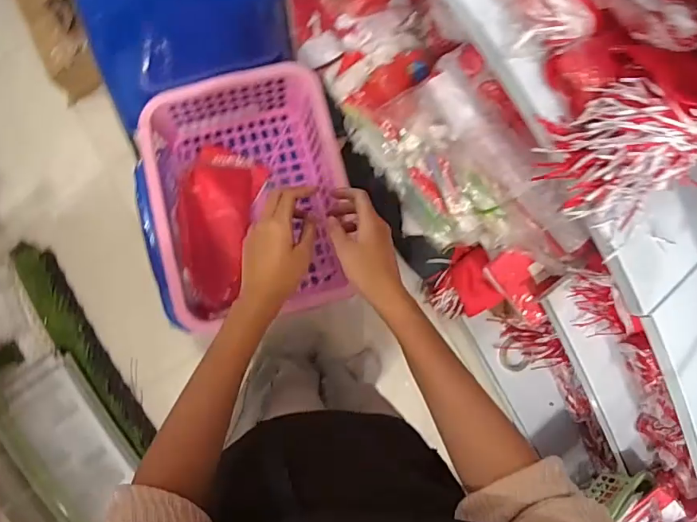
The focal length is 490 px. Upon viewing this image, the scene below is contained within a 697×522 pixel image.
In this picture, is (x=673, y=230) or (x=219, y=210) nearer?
(x=673, y=230)

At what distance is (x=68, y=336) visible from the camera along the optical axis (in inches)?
48.01

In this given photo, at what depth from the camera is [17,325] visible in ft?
3.889

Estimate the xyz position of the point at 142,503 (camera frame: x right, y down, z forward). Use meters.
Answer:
(-0.168, 0.199, 0.340)

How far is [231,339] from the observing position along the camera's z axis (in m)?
0.463

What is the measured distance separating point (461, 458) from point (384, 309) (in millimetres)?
168

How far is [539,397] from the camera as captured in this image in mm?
1341

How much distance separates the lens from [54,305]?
121.9 centimetres

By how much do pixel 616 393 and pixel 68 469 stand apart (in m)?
1.420

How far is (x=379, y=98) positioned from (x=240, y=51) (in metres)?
0.380

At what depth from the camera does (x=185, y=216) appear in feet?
2.655

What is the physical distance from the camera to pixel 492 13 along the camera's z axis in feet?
1.994

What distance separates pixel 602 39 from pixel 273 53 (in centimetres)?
53.7

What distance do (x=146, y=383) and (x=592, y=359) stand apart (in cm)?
117.3

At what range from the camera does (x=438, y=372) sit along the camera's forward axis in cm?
45.4

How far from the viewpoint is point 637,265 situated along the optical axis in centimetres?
63.4

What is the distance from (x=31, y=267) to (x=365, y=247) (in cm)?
117.0

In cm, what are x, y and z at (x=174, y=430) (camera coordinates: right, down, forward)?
(-16.2, 15.7, 41.6)

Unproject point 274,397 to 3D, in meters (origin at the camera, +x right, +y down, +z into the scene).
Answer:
(-0.134, 0.250, 0.865)
